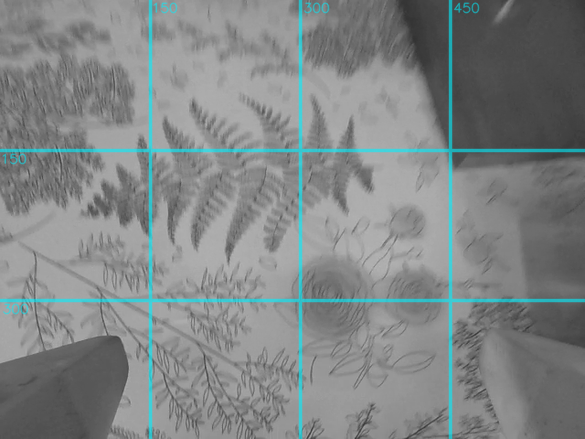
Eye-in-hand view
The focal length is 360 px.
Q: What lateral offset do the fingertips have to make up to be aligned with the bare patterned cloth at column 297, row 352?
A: 0.001 metres to the left.
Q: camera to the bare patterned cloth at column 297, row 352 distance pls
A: 0.167 metres.
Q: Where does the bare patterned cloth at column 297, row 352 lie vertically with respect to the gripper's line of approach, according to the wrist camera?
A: 0.057 metres down.
